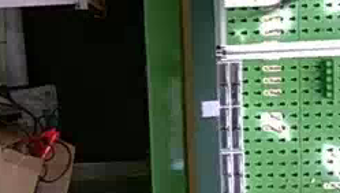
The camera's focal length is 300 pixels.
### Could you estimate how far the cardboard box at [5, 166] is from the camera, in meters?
Close to 0.676 meters.

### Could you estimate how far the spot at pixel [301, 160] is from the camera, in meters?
Close to 1.290 meters.

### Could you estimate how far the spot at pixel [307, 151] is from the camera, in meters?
Close to 1.287 meters.

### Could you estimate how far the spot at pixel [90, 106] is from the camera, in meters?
Close to 1.297 meters.

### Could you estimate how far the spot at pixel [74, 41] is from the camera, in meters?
Close to 1.253 meters.

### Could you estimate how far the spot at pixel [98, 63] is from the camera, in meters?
Close to 1.272 meters.

